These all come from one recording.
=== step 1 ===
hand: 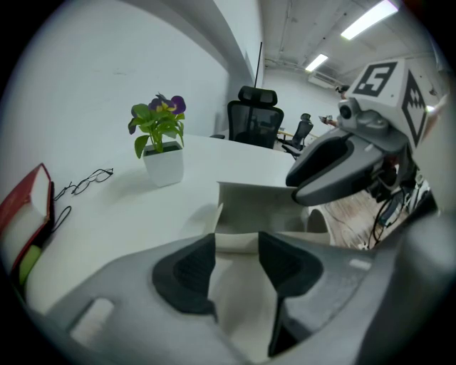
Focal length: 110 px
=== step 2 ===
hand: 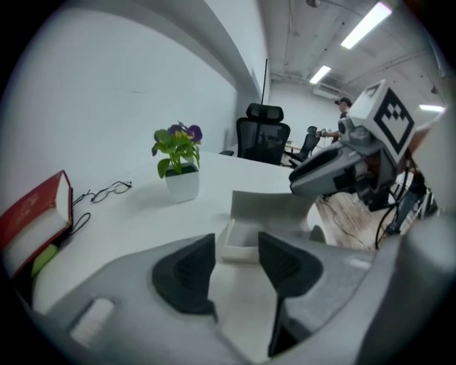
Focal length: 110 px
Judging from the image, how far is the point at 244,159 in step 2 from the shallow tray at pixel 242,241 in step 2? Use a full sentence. Measured point to point, the point at 244,159 in step 2 and the shallow tray at pixel 242,241 in step 2 are 404 mm apart.
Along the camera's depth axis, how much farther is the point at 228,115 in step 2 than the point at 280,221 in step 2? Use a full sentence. The depth gap between the point at 280,221 in step 2 and the farther point at 228,115 in step 2 is 723 mm.
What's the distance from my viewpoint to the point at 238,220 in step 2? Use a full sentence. In camera coordinates, the point at 238,220 in step 2 has a depth of 190 mm.
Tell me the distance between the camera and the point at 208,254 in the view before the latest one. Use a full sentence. Looking through the camera, the point at 208,254 in the view before the latest one is about 94 mm away.
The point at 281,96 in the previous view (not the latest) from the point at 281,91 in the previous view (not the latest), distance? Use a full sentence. The distance from the point at 281,96 in the previous view (not the latest) to the point at 281,91 in the previous view (not the latest) is 171 mm.
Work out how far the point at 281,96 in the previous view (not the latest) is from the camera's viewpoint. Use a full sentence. The photo places the point at 281,96 in the previous view (not the latest) at a depth of 2719 mm.
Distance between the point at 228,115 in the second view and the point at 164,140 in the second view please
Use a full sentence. The distance separating the point at 228,115 in the second view and the point at 164,140 in the second view is roughly 937 mm.
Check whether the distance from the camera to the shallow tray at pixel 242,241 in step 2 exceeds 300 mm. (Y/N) N
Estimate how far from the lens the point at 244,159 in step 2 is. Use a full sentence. In camera coordinates, the point at 244,159 in step 2 has a depth of 504 mm.
